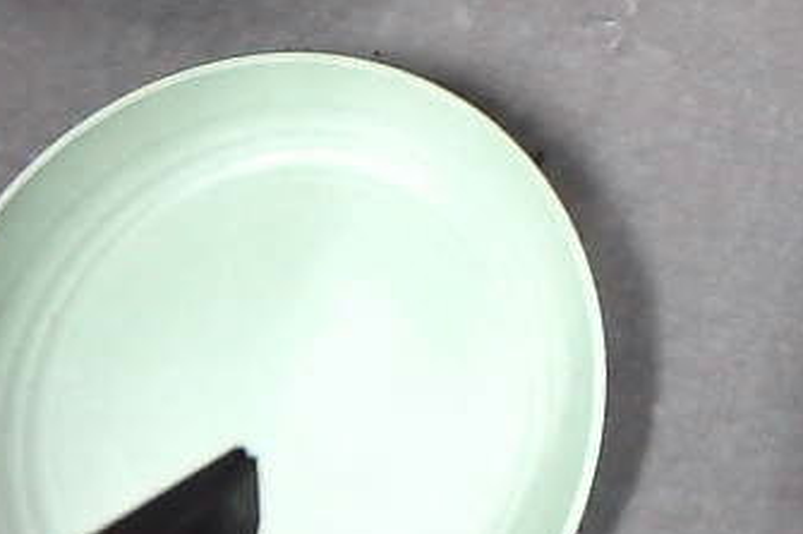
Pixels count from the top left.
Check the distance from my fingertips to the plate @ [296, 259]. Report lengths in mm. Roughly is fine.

I estimate 221 mm.

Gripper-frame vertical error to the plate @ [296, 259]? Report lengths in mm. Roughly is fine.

It's 58 mm down.

